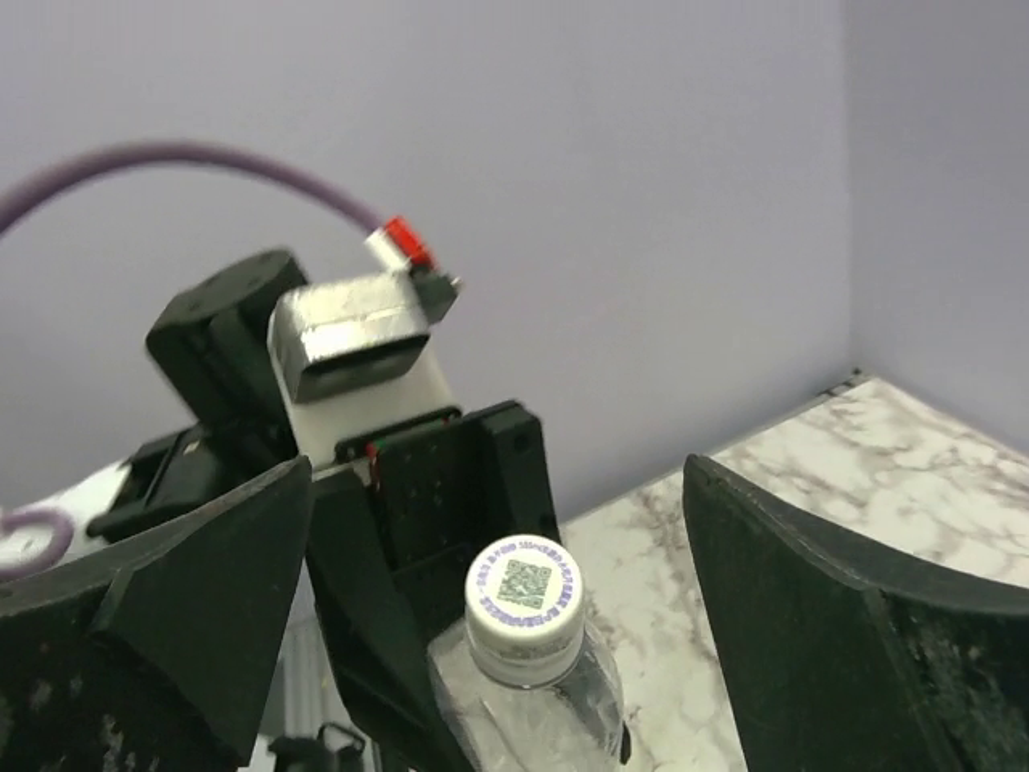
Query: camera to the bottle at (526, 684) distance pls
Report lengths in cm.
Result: 16 cm.
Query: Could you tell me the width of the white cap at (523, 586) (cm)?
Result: 3 cm.
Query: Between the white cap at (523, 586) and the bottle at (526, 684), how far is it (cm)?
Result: 3 cm.
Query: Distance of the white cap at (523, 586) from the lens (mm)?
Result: 152 mm.
